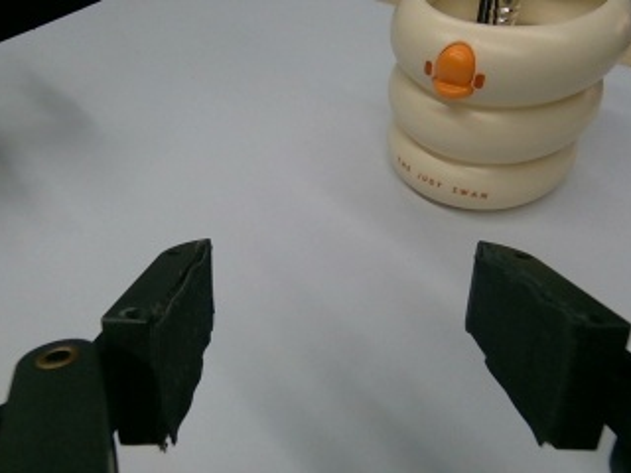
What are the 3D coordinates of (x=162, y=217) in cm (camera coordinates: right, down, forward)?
(-9.5, -1.2, 26.2)

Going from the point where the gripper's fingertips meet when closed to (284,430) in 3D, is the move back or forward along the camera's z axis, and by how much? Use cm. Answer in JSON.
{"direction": "forward", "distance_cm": 6.1}

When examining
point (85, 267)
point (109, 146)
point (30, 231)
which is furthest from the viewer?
point (109, 146)

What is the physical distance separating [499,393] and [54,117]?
0.386 m

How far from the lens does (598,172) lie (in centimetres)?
24.7

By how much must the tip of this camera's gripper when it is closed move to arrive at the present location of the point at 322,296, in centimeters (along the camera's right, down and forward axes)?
(-0.1, 2.3, 9.9)

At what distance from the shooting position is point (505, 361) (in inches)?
3.40

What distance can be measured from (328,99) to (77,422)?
303 millimetres

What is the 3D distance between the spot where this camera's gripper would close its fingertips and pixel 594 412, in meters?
0.062

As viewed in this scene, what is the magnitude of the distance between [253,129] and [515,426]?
0.795 ft

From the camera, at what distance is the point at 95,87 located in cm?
38.1

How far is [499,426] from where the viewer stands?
0.544ft

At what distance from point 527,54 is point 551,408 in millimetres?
146

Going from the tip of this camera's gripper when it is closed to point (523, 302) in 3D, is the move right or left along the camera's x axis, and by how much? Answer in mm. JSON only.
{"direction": "right", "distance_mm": 34}

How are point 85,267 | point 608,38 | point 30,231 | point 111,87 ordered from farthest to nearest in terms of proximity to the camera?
point 111,87 → point 30,231 → point 85,267 → point 608,38

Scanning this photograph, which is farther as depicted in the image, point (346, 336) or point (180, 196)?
point (180, 196)

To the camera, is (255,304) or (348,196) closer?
(255,304)

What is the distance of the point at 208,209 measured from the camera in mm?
262

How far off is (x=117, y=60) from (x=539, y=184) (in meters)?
0.392

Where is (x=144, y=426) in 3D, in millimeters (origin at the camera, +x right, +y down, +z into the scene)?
(-28, 32, 70)

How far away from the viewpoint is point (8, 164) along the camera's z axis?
319 mm

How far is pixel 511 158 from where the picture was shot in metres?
0.202

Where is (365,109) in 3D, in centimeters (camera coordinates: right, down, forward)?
(3.6, -9.1, 31.0)

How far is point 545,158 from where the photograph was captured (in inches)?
8.27

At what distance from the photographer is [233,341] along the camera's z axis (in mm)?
201

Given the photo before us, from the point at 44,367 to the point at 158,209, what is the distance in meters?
0.216

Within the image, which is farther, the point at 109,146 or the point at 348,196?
the point at 109,146
